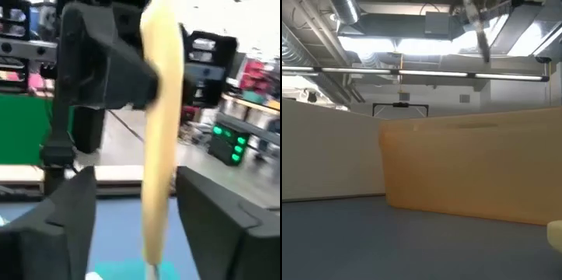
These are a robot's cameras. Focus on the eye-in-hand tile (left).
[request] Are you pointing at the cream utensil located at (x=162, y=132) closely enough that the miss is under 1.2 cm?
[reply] No
